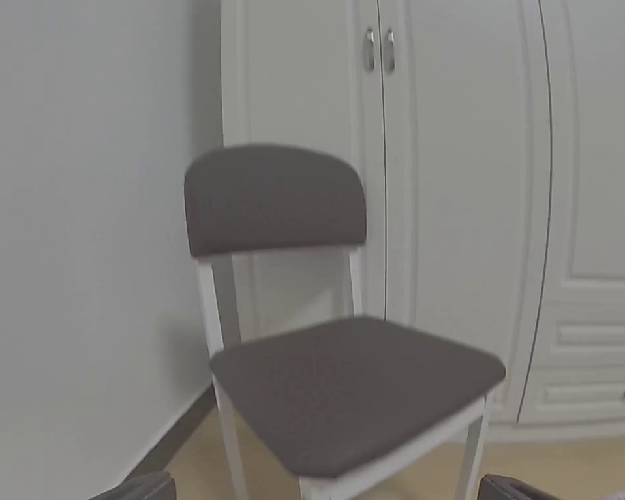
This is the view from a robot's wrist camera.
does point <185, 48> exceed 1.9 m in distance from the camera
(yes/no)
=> No
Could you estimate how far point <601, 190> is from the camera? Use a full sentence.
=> Point <601, 190> appears at a camera distance of 0.678 m.
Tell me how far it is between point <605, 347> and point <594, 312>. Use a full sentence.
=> Taking depth into account, point <605, 347> and point <594, 312> are 0.117 m apart.
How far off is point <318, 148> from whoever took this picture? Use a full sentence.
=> The estimated depth of point <318, 148> from the camera is 0.808 m.
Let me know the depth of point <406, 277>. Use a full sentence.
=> The z-distance from the camera to point <406, 277> is 0.806 m.
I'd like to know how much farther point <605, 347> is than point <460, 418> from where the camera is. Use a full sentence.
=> Relative to point <460, 418>, point <605, 347> is further back by 0.284 m.
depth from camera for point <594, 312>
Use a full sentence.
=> Point <594, 312> sits 0.709 m from the camera.
